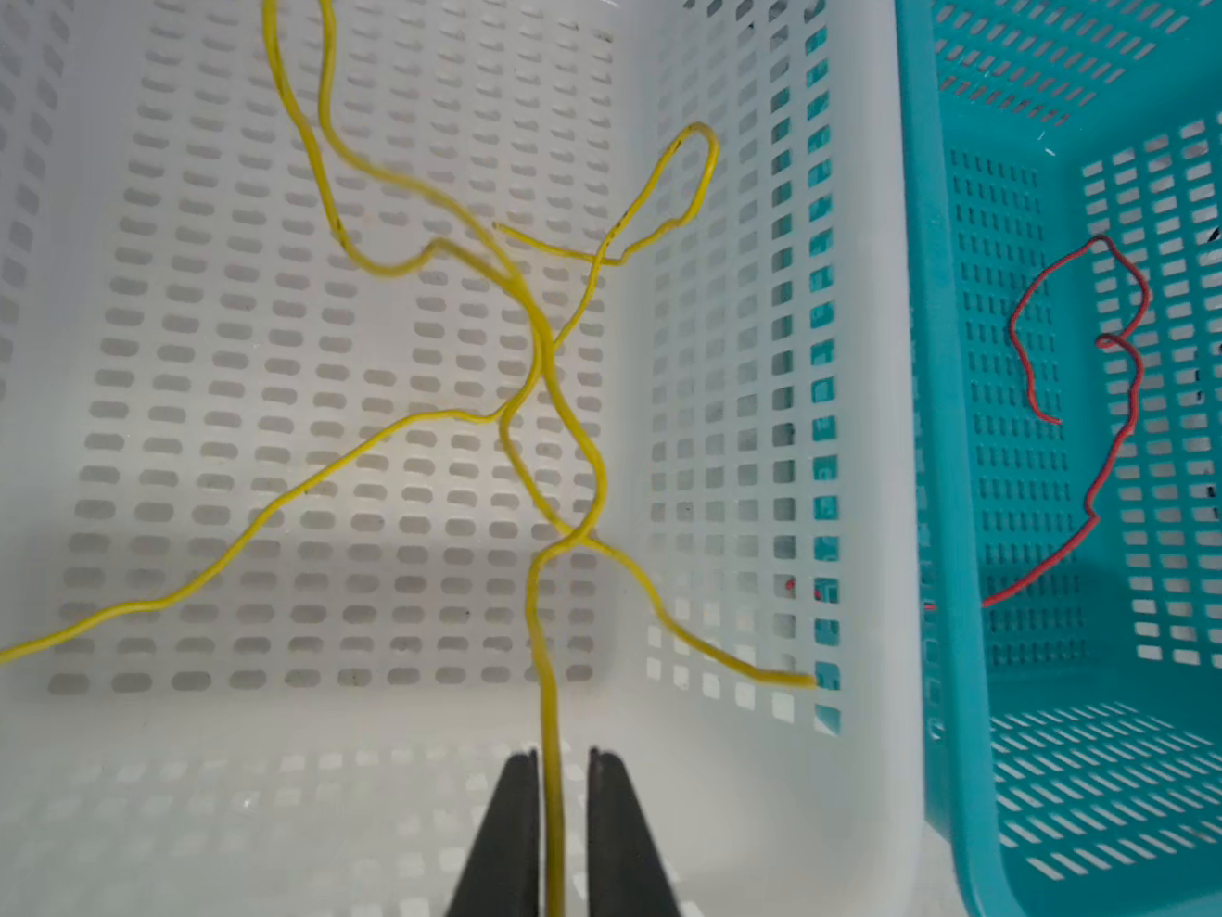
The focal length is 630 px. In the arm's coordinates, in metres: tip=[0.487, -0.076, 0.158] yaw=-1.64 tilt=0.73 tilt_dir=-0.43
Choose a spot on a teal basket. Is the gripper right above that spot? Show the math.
Teal basket: pixel (1199, 752)
Where the gripper would land: (445, 677)
Error right in the picture ≈ 0.306 m
Error up in the picture ≈ -0.037 m
Picture right, in the arm's axes = (cos(yaw), sin(yaw)) = (cos(-1.64), sin(-1.64)) = (-0.069, -0.998)
Picture up, in the arm's axes = (-sin(yaw), cos(yaw)) = (0.998, -0.069)
Move = error right × picture right + error up × picture up = 0.306 × (-0.069, -0.998) + (-0.037) × (0.998, -0.069) = (-0.058, -0.303) m
New position = tip + move = (0.487, -0.076) + (-0.058, -0.303) = (0.429, -0.379) m
Length of the move = √((-0.058)² + (-0.303)²) = 0.309 m
Lined up (within 0.02 m)? 0.309 ≥ 0.02, so no
